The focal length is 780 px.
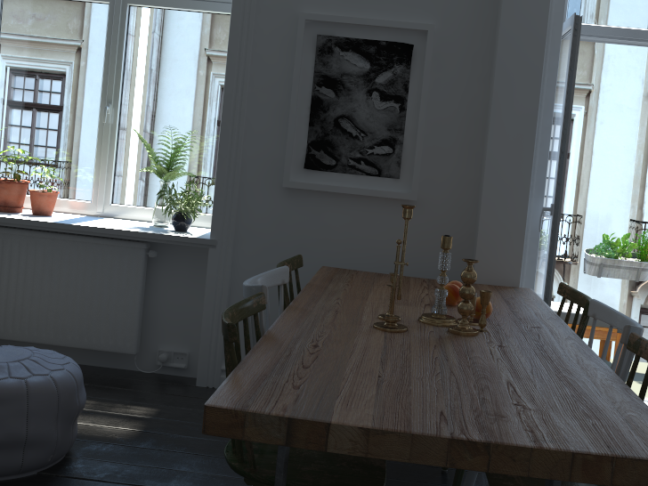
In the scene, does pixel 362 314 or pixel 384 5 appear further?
pixel 384 5

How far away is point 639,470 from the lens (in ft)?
5.15

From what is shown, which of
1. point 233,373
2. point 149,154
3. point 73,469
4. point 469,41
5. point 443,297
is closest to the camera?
point 233,373

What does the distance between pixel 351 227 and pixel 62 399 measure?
5.42ft

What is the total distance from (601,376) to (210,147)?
9.54 feet

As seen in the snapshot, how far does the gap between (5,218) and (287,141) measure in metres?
1.54

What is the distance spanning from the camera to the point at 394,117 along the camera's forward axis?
3932 millimetres

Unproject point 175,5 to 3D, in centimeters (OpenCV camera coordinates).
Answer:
(-85, -137, 447)

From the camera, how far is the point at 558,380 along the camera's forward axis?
211 cm

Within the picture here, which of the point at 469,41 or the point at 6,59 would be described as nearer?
the point at 469,41

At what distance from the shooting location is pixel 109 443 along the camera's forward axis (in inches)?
130

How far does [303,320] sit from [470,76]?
1.88 m

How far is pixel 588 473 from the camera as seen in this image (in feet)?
5.19

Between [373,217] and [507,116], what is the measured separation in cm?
85

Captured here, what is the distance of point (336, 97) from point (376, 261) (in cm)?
86

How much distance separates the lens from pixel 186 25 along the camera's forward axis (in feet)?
14.7

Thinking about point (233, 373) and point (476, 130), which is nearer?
point (233, 373)

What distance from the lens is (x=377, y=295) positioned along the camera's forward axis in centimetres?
317

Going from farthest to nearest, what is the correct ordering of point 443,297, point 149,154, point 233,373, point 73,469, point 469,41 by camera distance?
point 149,154 > point 469,41 > point 73,469 > point 443,297 > point 233,373

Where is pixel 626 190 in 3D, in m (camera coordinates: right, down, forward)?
(4.63, -0.81, 11.78)

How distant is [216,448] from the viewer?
11.0ft

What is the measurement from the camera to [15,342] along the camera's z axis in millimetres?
4389

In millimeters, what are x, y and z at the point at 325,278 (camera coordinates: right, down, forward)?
(7, 153, 3479)
